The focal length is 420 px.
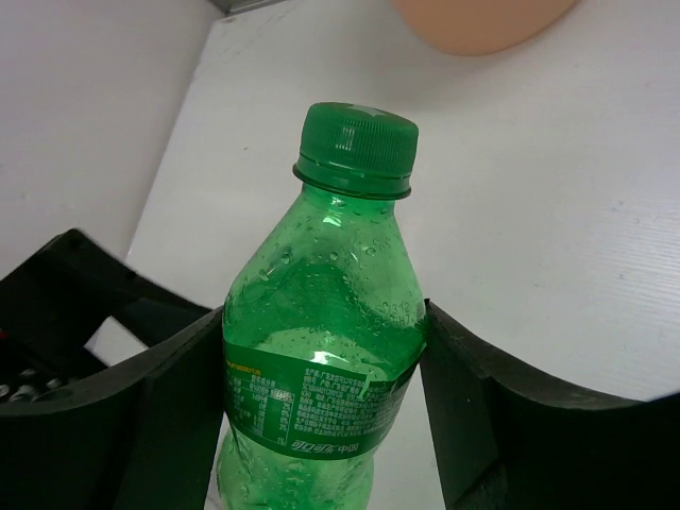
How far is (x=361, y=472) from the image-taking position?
5.46 inches

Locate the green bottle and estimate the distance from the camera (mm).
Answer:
(319, 351), 107 mm

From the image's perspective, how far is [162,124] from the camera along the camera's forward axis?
0.764m

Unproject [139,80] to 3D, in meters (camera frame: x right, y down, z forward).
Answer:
(-0.352, -0.309, 0.722)

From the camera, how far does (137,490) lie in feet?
0.250

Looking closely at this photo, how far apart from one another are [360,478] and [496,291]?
0.258 metres

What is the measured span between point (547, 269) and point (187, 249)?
1.650 feet

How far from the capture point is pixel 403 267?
0.399 feet

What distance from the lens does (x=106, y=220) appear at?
72.1cm

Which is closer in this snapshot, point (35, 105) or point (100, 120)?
point (35, 105)

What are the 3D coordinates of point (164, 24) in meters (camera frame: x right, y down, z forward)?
(-0.316, -0.414, 0.737)

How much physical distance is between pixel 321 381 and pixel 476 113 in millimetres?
381

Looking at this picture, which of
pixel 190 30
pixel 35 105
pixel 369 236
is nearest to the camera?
pixel 369 236

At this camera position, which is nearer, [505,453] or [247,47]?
[505,453]

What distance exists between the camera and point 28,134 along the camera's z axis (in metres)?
0.620

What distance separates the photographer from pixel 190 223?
65.1cm

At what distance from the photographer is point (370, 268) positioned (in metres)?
0.113
